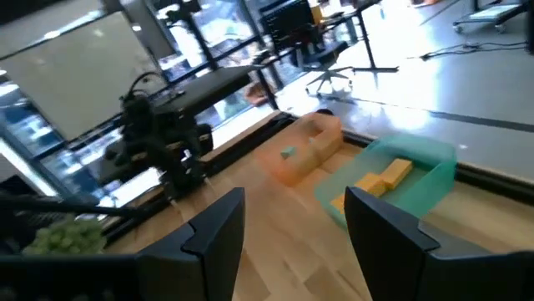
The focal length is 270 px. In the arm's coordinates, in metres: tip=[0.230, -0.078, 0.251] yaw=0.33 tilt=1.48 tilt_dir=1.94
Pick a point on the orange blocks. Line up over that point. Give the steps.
Orange blocks: pixel (385, 178)
Going straight down, the gripper lands: below the picture
Offset right in the picture ≈ 0.093 m
Offset up in the picture ≈ 0.302 m
Picture right, in the arm's axes = (cos(yaw), sin(yaw)) = (cos(0.33), sin(0.33)) = (0.946, 0.324)
Picture up, in the arm's axes = (-sin(yaw), cos(yaw)) = (-0.324, 0.946)
Move = offset right × picture right + offset up × picture up = 0.093 × (0.946, 0.324) + 0.302 × (-0.324, 0.946) = (-0.010, 0.316) m
Goal = tip + move = (0.230, -0.078) + (-0.010, 0.316) = (0.220, 0.238) m
Distance to move = √((-0.010)² + 0.316²) = 0.316 m
Lined up before the move (within 0.02 m)? 0.316 ≥ 0.02, so no
